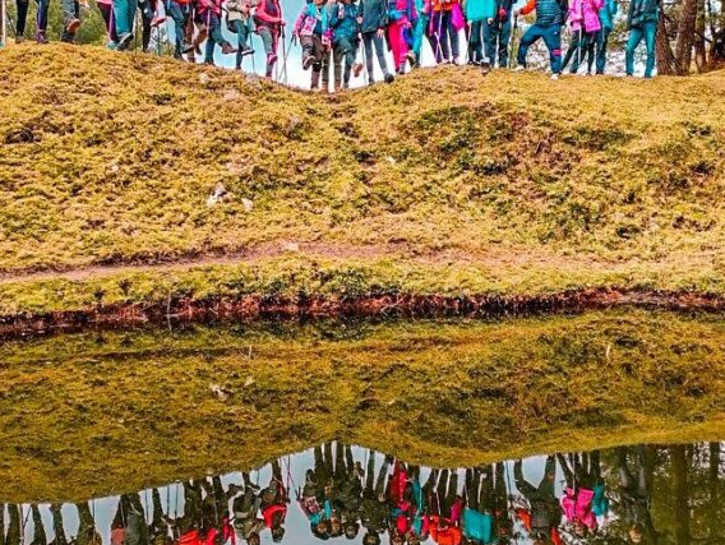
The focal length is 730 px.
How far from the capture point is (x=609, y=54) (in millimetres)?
35928

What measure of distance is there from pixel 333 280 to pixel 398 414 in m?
4.86

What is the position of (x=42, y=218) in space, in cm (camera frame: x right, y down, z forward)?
(-612, -103, 1399)

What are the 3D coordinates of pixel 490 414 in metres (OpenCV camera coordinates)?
(1.32, 1.45, 7.54)

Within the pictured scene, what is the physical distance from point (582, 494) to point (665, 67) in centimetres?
2226

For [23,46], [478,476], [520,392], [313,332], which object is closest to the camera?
[478,476]

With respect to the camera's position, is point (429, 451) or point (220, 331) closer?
point (429, 451)

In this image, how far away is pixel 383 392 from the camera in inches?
327

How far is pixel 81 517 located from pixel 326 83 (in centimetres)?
1728

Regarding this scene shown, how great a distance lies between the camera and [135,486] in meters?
6.02

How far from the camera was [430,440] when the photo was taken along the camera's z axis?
6916 millimetres

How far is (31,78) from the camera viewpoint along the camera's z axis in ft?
58.2

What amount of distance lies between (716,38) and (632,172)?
18.1m

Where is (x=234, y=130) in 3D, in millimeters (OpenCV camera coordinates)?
(-3085, -3419, 17465)

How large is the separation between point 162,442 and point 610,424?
4.28 m

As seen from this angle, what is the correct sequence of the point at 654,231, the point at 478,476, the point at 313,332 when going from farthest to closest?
the point at 654,231 → the point at 313,332 → the point at 478,476

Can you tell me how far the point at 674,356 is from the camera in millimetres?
9380

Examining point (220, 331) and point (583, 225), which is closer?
point (220, 331)

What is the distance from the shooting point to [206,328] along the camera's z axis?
444 inches

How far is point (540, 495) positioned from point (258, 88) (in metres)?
15.9

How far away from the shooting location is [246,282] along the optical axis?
12.1m

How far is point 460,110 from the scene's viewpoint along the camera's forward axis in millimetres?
17926

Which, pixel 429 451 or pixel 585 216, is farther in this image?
pixel 585 216
